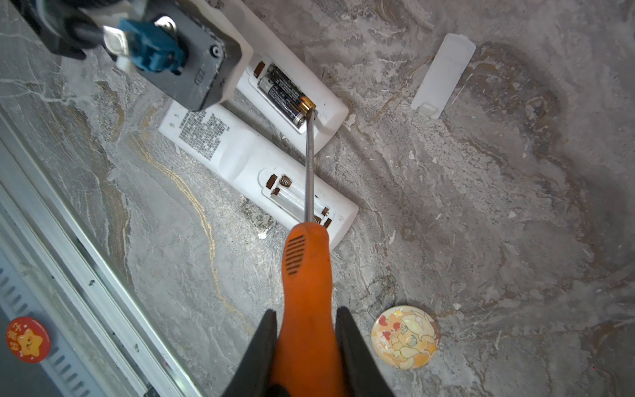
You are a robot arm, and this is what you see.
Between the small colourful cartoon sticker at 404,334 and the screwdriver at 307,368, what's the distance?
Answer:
6.7 inches
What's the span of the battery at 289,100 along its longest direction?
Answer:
1.8 inches
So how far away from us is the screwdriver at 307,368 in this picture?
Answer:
2.6 inches
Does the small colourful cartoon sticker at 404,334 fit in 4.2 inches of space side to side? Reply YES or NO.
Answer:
YES
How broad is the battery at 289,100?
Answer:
0.9 inches
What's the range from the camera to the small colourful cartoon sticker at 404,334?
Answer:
7.7 inches
